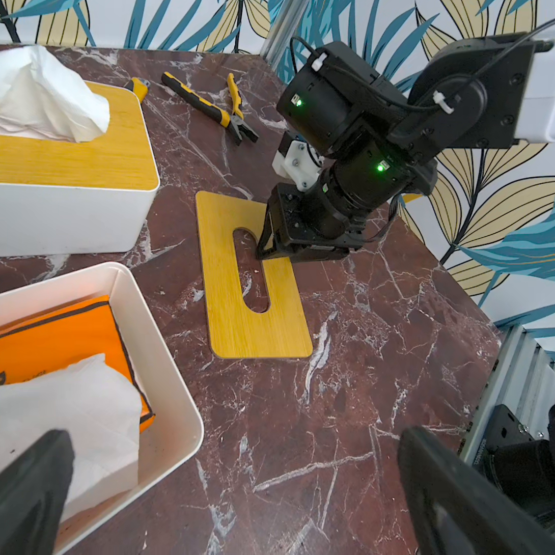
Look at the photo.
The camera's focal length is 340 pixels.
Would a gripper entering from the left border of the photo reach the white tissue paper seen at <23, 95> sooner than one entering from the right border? Yes
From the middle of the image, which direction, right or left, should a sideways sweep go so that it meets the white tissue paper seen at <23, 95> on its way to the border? Left
